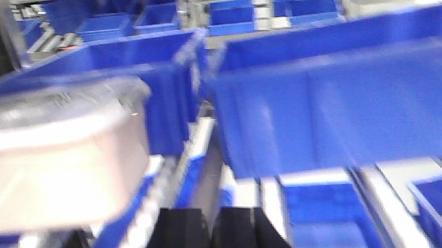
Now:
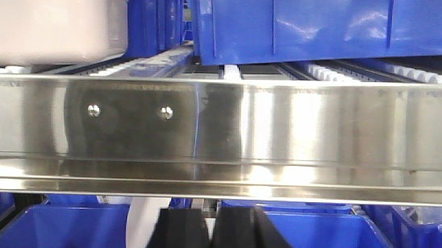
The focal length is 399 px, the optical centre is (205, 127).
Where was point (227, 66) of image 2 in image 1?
[265, 179]
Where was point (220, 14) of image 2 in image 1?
[251, 130]
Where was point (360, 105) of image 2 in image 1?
out of view
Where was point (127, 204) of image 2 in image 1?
out of view
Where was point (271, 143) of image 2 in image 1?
out of view
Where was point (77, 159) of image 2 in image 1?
out of view
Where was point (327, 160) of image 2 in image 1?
out of view
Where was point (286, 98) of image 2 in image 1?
out of view
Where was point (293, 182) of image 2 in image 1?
out of view
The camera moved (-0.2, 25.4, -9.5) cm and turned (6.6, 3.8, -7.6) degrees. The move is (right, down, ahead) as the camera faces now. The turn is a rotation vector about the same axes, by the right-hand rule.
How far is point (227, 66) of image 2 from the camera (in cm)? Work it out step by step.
Match in image 1: (265, 179)
Lens distortion: small
With the camera's turn undone = (265, 179) rotated by (-6.6, -3.8, 7.6) degrees = (229, 232)
Disparity in y = 232 - 66 = 166 px
Pixels from centre = 232 - 127 = 105 px
Depth = (focal length · move down - pixels from centre · move ahead) / disparity = (399 · 25.4 - 105 · (-9.5)) / 166 = (10134.6 - (-997.5)) / 166 = 11132.1 / 166 = 67.1 cm
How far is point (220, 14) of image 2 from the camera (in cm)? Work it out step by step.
Match in image 1: (251, 130)
Lens distortion: small
With the camera's turn undone = (251, 130) rotated by (-6.6, -3.8, 7.6) degrees = (221, 180)
Disparity in y = 180 - 14 = 166 px
Pixels from centre = 180 - 127 = 53 px
Depth = (focal length · move down - pixels from centre · move ahead) / disparity = (399 · 25.4 - 53 · (-9.5)) / 166 = (10134.6 - (-503.5)) / 166 = 10638.1 / 166 = 64.1 cm
